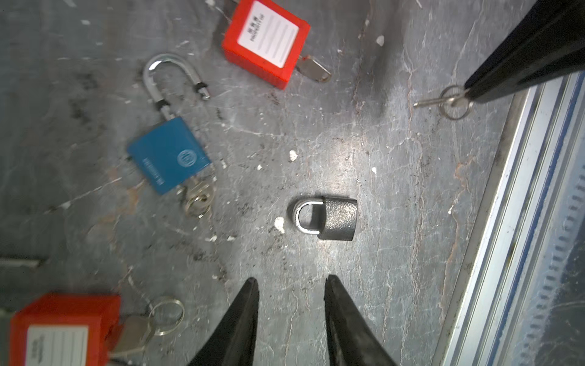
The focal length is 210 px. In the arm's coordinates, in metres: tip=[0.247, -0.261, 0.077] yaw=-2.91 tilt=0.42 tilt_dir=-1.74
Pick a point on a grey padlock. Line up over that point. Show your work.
Grey padlock: pixel (338, 216)
Going straight down, the gripper lands at: (274, 235)
Error right in the picture ≈ 0.048 m
Error up in the picture ≈ 0.014 m
Picture right, in the arm's axes = (cos(yaw), sin(yaw)) = (cos(-2.91), sin(-2.91)) = (-0.973, -0.230)
Picture up, in the arm's axes = (-sin(yaw), cos(yaw)) = (0.230, -0.973)
Move = error right × picture right + error up × picture up = 0.048 × (-0.973, -0.230) + 0.014 × (0.230, -0.973) = (-0.043, -0.025) m
Goal = tip + move = (0.247, -0.261) + (-0.043, -0.025) = (0.204, -0.286) m
Distance to move = √((-0.043)² + (-0.025)²) = 0.050 m
Already lined up (within 0.02 m)? 0.050 ≥ 0.02, so no
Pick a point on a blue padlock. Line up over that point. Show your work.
Blue padlock: pixel (167, 153)
Going straight down, the gripper lands at: (274, 235)
Error right in the picture ≈ -0.069 m
Error up in the picture ≈ 0.059 m
Picture right, in the arm's axes = (cos(yaw), sin(yaw)) = (cos(-2.91), sin(-2.91)) = (-0.973, -0.230)
Picture up, in the arm's axes = (-sin(yaw), cos(yaw)) = (0.230, -0.973)
Move = error right × picture right + error up × picture up = -0.069 × (-0.973, -0.230) + 0.059 × (0.230, -0.973) = (0.081, -0.042) m
Goal = tip + move = (0.247, -0.261) + (0.081, -0.042) = (0.328, -0.303) m
Distance to move = √(0.081² + (-0.042)²) = 0.091 m
Already lined up (within 0.02 m)? 0.091 ≥ 0.02, so no
